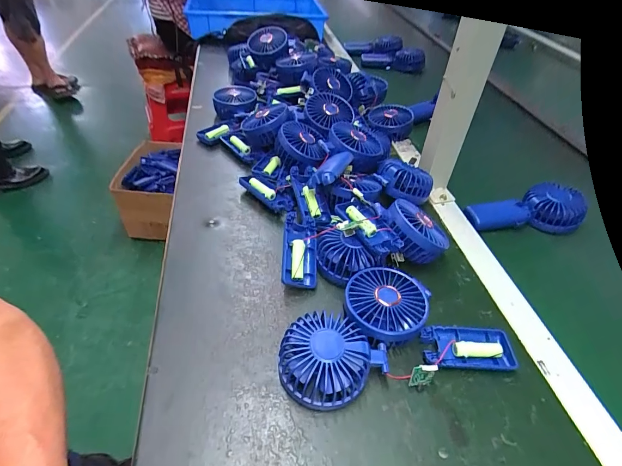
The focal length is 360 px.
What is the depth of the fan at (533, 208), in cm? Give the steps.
Edge pixels: (464, 208), (587, 208)
Actual span ~ 19.4 cm
Span in the image = 587 - 464 = 123 px
Depth = focal length * actual span / span in the image = 360 * 19.4 / 123 = 56.8 cm
